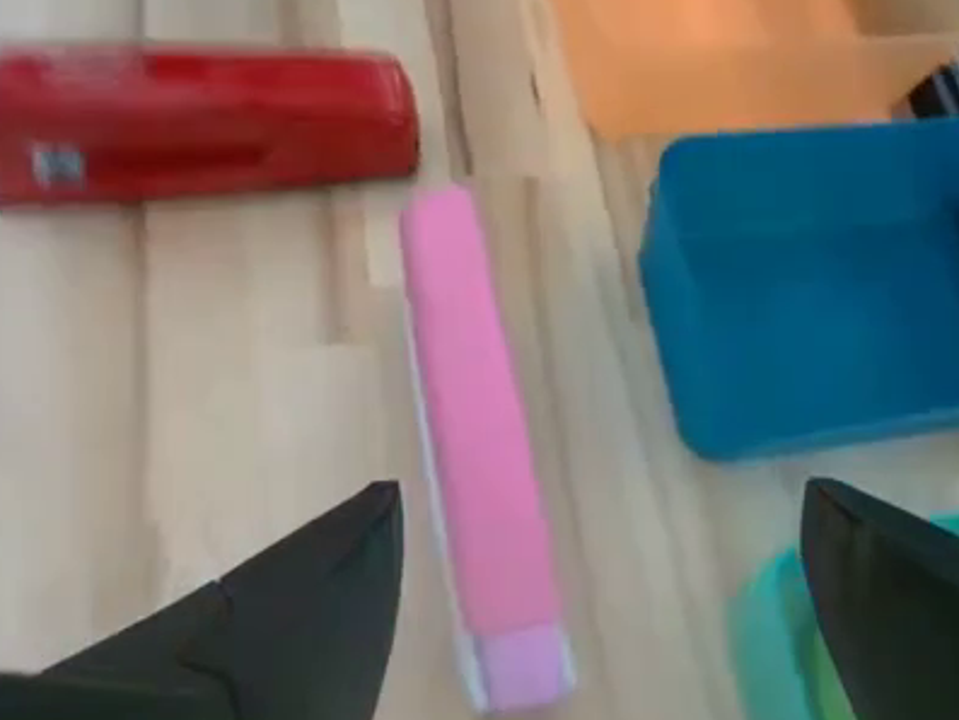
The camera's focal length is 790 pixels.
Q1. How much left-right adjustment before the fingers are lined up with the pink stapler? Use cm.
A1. 3.0 cm to the left

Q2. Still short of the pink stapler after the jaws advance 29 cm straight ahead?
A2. No

